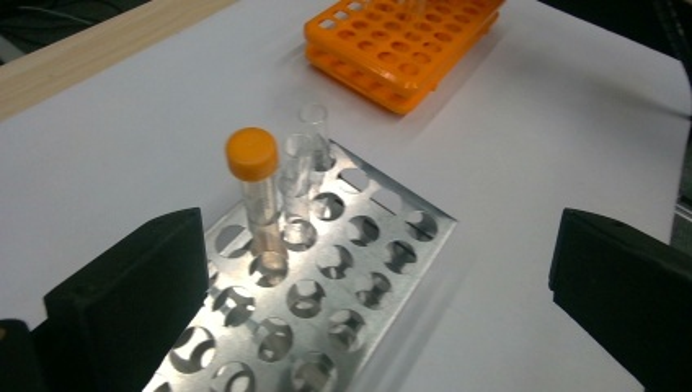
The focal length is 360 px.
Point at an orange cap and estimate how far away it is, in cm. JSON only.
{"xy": [250, 146], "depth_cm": 14.3}
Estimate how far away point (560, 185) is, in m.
0.32
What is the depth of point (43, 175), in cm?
26.5
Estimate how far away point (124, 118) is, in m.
0.30
